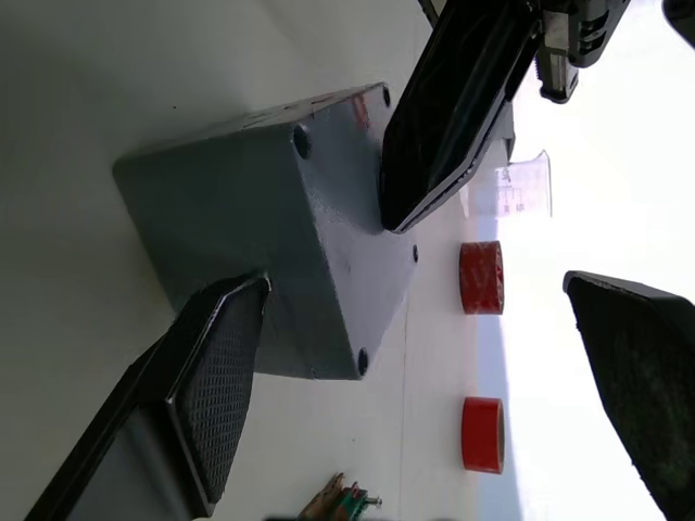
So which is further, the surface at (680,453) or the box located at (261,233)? the box located at (261,233)
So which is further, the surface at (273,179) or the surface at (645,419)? the surface at (273,179)
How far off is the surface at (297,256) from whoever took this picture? approx. 100 mm
